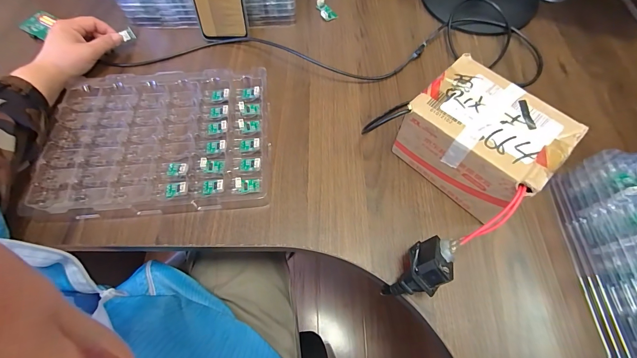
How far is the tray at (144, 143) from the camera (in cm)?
38.7
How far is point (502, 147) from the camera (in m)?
0.29
